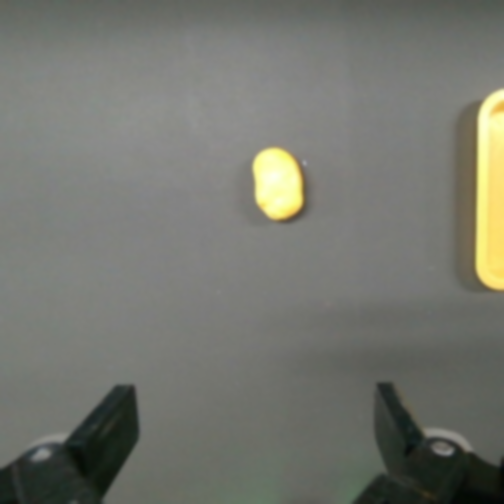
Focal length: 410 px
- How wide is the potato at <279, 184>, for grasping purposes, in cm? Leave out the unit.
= 6.4
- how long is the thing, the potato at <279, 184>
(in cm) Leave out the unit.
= 9.7
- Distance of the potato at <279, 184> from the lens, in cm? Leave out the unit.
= 52.1
